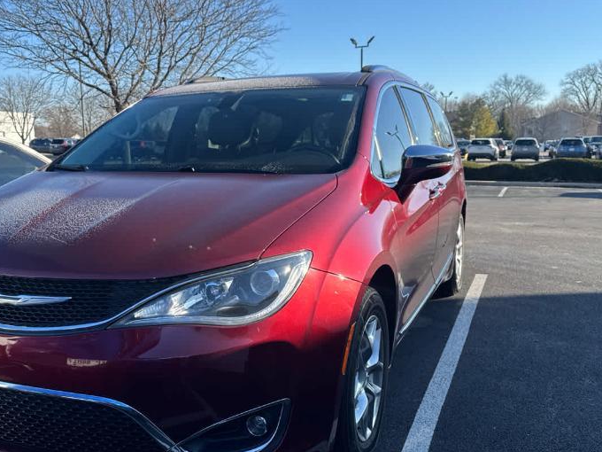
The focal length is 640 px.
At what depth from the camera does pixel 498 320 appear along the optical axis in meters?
5.39

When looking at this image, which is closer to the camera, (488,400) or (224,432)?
(224,432)

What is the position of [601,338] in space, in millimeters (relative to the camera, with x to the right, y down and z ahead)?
(2233, 840, 4956)

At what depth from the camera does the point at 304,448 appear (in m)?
2.36

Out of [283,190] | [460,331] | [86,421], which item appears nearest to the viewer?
[86,421]

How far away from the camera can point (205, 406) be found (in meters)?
2.12

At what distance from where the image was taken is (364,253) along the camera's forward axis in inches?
109

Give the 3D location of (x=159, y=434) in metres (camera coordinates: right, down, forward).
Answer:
(-0.47, 0.70, 2.10)

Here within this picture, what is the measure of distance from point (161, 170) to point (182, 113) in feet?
2.34

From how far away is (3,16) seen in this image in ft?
52.3

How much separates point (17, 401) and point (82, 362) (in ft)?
1.05

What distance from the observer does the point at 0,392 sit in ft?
7.05

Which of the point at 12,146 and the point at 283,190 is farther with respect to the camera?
the point at 12,146

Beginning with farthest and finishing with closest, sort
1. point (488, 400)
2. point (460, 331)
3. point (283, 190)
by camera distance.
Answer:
1. point (460, 331)
2. point (488, 400)
3. point (283, 190)

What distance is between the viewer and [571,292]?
251 inches

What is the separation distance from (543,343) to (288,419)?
10.3ft

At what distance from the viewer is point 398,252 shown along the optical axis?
3312 mm

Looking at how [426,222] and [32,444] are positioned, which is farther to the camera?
[426,222]

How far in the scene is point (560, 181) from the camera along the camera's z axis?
81.8 ft

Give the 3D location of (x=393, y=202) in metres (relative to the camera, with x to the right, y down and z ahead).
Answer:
(0.47, -0.12, 3.35)

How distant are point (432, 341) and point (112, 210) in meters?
2.91

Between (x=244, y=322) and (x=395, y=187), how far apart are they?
4.98 ft

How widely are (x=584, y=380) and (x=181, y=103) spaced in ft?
9.99
